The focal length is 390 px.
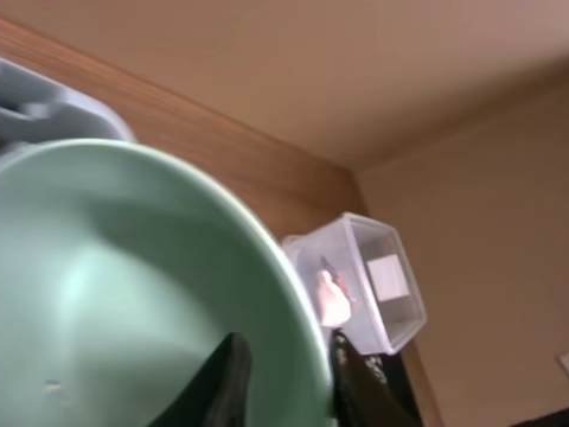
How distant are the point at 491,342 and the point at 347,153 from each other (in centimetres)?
55.9

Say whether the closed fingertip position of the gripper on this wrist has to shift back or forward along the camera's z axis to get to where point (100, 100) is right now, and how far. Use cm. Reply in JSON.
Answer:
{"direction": "forward", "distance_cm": 24.4}

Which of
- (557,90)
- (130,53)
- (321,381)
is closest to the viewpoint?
(321,381)

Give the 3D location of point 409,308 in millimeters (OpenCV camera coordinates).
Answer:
(236, 180, 719)

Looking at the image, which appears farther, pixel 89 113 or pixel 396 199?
pixel 396 199

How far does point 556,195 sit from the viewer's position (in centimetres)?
83.4

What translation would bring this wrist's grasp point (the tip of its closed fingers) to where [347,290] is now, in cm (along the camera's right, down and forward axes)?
(7.9, 6.2, 38.5)

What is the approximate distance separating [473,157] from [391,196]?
219 millimetres

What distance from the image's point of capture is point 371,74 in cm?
56.0

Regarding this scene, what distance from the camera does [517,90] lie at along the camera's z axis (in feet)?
2.700

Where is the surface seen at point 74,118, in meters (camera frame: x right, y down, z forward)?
(-0.103, -0.047, 0.189)

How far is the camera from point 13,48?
0.283 metres

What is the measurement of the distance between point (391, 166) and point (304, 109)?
496mm

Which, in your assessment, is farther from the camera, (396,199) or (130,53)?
(396,199)

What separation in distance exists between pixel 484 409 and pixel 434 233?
0.434 m

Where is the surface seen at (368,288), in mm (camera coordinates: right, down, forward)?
(101, 91, 463)

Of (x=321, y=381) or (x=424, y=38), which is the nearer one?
(x=321, y=381)

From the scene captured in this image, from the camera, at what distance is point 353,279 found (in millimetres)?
473

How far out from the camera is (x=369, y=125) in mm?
757

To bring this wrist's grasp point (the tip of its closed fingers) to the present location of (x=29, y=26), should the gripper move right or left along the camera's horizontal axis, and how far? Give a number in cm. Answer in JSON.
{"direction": "left", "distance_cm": 20.0}

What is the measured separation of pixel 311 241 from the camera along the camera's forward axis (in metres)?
0.512

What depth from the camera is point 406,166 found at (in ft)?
3.296

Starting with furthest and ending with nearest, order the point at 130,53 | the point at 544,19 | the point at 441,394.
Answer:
the point at 441,394, the point at 544,19, the point at 130,53

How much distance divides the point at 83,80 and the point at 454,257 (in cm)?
87.9

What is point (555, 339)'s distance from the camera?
82.7 centimetres

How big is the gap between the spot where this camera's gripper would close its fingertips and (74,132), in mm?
166

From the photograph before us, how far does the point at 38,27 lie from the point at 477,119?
2.933ft
